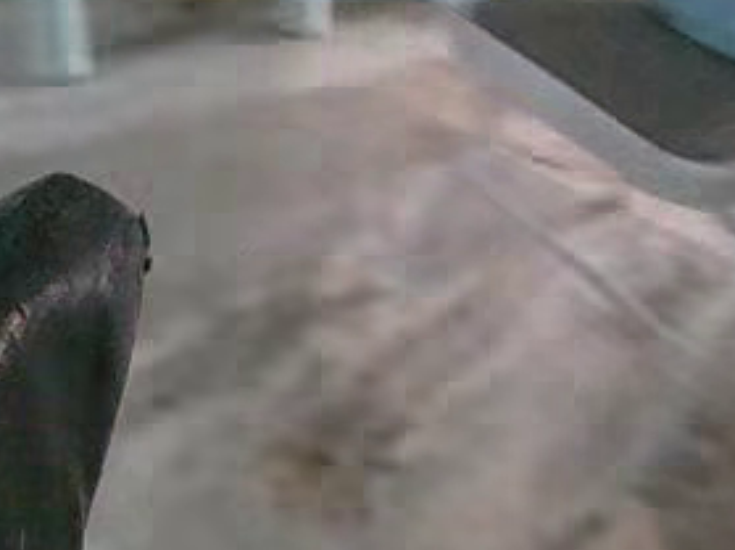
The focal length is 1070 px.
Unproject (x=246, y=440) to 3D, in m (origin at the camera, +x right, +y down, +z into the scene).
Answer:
(-0.124, 0.169, 1.121)

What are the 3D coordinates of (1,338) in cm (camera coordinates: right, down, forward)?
(-2.4, 0.4, 7.3)

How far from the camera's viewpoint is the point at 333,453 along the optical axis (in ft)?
3.65

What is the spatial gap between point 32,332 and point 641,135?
0.85 meters

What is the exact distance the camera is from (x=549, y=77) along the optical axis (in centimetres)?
95.0

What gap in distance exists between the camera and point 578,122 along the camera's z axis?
0.93 meters

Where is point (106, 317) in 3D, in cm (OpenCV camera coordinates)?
(-2.2, 0.4, 9.3)

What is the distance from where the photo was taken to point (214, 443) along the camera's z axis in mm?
1116

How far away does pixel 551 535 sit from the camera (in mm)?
1050

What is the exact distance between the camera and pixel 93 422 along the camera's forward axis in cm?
9.2

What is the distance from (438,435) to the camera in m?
1.14

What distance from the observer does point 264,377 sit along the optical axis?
3.915 ft

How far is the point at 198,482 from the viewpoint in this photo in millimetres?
1076
